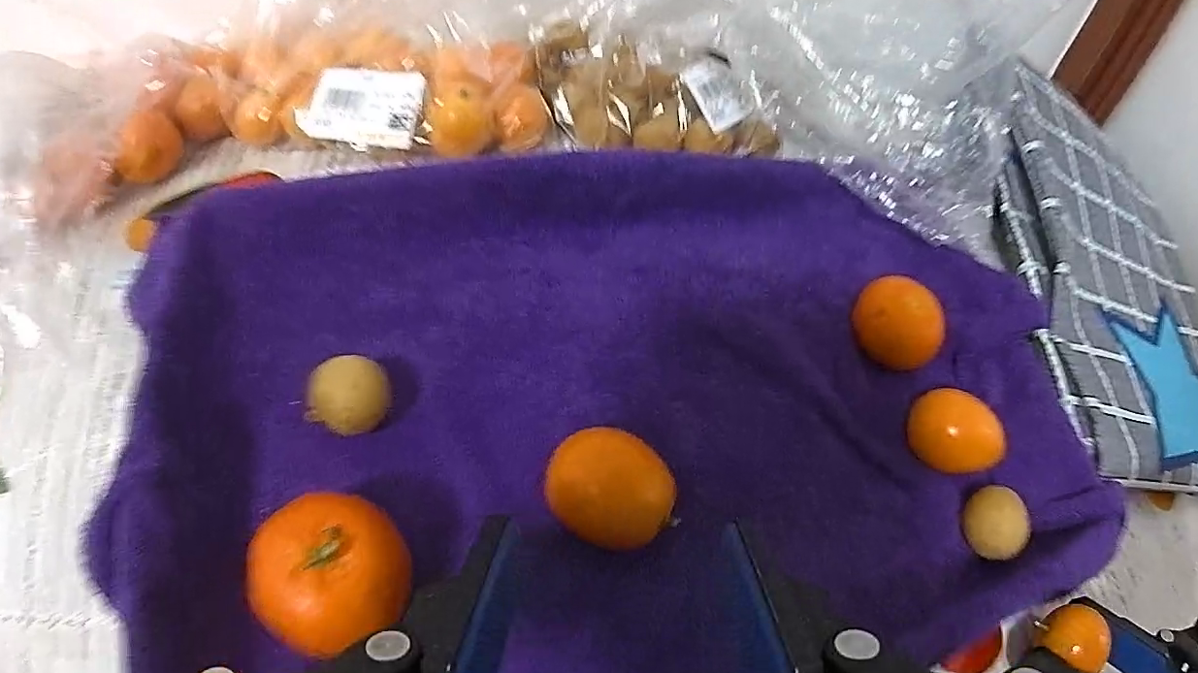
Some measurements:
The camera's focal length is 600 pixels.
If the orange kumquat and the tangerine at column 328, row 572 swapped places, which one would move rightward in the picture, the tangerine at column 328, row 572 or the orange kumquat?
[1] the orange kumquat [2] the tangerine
[2]
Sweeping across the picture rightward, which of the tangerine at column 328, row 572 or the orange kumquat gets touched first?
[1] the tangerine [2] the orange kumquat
[1]
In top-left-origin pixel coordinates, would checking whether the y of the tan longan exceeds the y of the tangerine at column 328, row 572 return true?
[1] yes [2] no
[2]
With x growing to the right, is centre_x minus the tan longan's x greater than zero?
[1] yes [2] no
[1]
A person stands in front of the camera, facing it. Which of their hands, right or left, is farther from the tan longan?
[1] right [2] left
[2]
